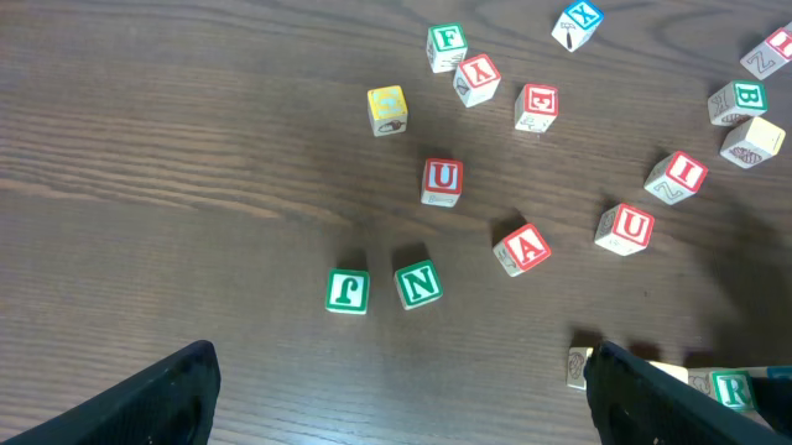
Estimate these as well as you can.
Question: An arrow drawn on the photo from the green-lettered cube near x=348, y=284 to the red-faced cube near x=521, y=251 points which way horizontally, right or left?
A) left
B) right
Answer: B

Question: Would the left-right distance between the red-faced cube near x=521, y=251 and the green-lettered cube near x=348, y=284 start shrinking if the red-faced cube near x=521, y=251 rolled toward the left of the picture?
A) yes
B) no
Answer: A

